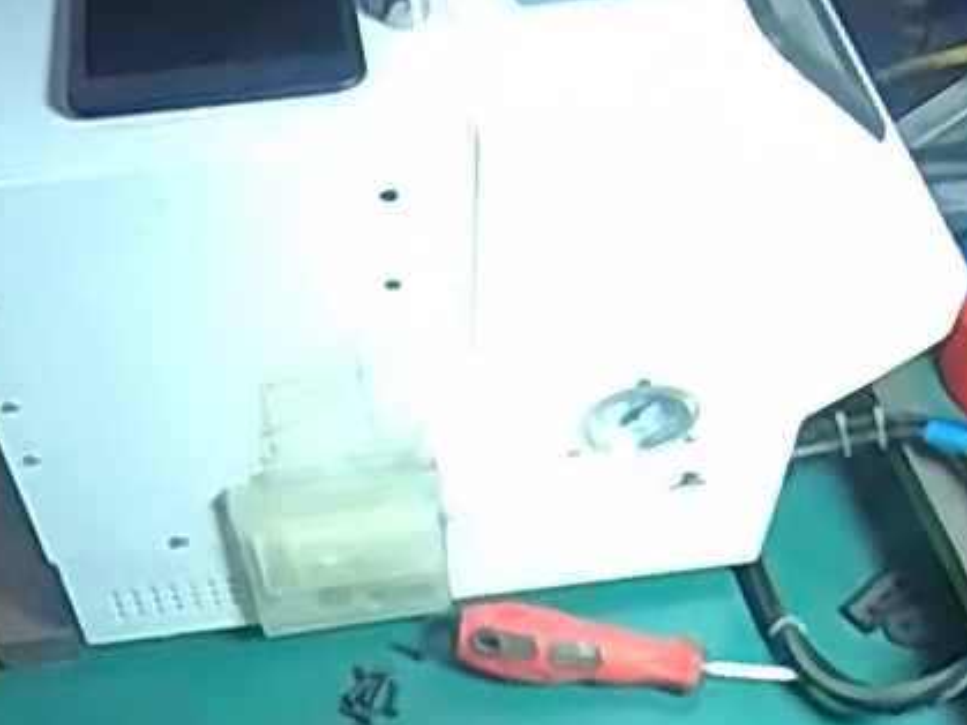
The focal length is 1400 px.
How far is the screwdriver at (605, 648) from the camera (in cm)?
59.0
